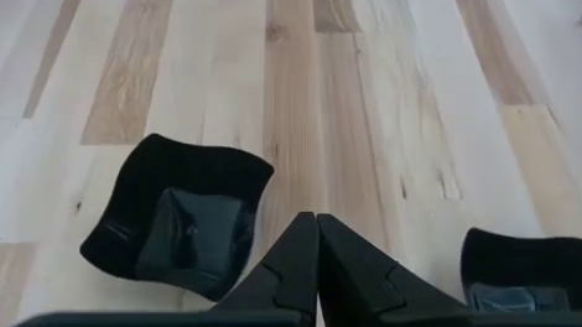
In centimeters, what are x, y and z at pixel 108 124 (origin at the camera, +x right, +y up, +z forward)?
(-13.8, 2.9, 29.6)

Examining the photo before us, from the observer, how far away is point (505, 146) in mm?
290

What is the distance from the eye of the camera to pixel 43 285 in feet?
0.76

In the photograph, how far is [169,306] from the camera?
228mm

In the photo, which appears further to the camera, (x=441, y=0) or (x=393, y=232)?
(x=441, y=0)

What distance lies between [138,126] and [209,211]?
0.305ft

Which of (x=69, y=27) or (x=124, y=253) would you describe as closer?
(x=124, y=253)

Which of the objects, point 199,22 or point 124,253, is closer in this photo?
point 124,253

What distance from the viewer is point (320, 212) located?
10.28 inches

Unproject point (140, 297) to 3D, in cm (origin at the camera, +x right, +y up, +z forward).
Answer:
(-8.8, -7.8, 23.0)

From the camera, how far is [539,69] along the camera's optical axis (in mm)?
330

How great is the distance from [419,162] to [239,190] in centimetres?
12.6

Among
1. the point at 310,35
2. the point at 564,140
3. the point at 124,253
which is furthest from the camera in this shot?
the point at 310,35

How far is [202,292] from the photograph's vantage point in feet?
0.73

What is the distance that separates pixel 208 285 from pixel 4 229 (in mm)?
143

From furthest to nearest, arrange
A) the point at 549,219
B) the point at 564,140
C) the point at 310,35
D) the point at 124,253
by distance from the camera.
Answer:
1. the point at 310,35
2. the point at 564,140
3. the point at 549,219
4. the point at 124,253

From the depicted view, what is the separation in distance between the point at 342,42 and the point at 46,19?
273 millimetres

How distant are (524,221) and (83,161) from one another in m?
0.30

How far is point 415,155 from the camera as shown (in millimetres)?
285

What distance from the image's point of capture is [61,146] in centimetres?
28.6

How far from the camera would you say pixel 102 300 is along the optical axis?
9.01 inches

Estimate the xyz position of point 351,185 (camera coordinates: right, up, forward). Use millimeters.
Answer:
(40, -15, 272)

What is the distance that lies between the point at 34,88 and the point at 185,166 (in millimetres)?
164
